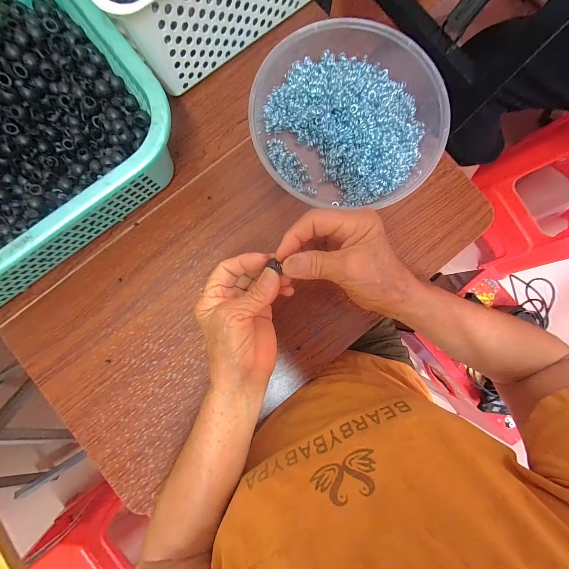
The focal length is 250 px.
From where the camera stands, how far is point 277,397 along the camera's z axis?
0.298 meters

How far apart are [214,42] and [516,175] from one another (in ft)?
2.426

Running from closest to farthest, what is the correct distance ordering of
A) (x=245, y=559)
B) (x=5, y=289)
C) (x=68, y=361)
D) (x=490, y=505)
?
(x=490, y=505), (x=245, y=559), (x=5, y=289), (x=68, y=361)

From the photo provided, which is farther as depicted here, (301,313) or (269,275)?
(301,313)

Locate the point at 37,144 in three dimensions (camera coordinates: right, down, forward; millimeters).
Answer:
(-284, -161, 292)

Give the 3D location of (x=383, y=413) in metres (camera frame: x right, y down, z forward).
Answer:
(0.094, 0.123, 0.241)

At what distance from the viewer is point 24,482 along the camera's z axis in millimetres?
740

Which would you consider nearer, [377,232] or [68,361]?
[377,232]

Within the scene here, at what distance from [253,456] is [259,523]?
0.262ft

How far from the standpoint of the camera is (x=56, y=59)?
263mm

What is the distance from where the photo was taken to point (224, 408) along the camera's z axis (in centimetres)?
20.9

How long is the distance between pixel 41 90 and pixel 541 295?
31.72 inches

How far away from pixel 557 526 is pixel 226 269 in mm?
269

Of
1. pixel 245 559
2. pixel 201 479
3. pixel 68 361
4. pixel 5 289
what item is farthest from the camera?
pixel 68 361

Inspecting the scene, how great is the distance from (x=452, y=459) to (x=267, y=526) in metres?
0.145

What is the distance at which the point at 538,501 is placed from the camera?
0.515 feet

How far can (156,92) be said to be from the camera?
224 millimetres

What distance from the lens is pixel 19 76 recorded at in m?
0.265

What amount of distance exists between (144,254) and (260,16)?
32.1cm

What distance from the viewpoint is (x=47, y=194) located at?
26.0 cm

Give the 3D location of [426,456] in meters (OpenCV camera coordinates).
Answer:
(0.108, 0.131, 0.193)

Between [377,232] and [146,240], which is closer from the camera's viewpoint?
[377,232]

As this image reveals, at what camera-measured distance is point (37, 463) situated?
0.779 meters
